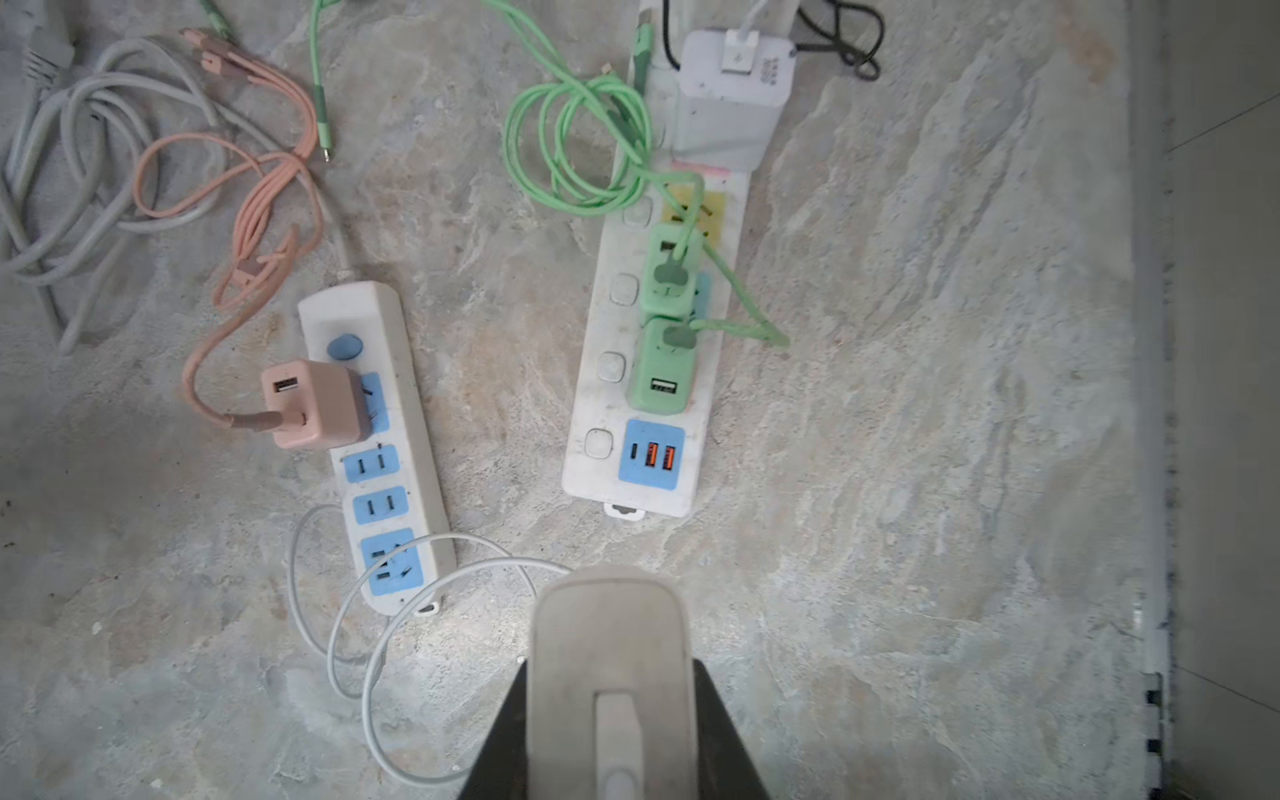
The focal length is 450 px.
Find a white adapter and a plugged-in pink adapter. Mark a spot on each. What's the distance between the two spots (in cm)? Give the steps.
White adapter: pixel (731, 101), depth ~ 20.8 cm
Plugged-in pink adapter: pixel (313, 390), depth ~ 23.2 cm
Difference in the image plane ~ 24.3 cm
Depth difference = 23.2 - 20.8 = 2.4 cm
Straight-line distance = sqrt(difference in the image plane**2 + depth difference**2) = sqrt(24.3**2 + 2.4**2) = 24.4 cm
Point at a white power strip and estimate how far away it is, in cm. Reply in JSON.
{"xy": [353, 318], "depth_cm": 27.6}
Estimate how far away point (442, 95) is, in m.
0.301
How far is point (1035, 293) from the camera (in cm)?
27.9
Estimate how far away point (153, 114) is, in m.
0.317
